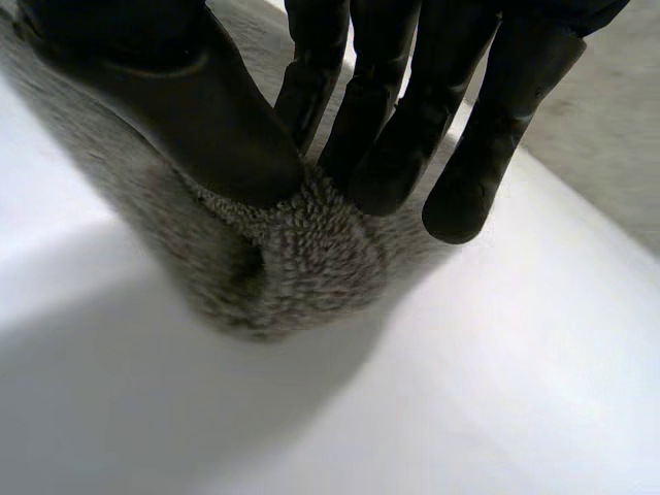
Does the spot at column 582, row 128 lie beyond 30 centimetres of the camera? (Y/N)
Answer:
Y
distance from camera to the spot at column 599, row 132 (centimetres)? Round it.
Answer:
54 centimetres or so.
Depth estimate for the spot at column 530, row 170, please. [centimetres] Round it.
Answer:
51 centimetres, roughly.
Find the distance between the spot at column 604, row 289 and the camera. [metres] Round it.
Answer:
Close to 0.32 metres.
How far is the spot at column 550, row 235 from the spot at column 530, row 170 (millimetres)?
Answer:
Approximately 196 millimetres.
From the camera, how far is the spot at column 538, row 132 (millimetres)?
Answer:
It's about 584 millimetres away.
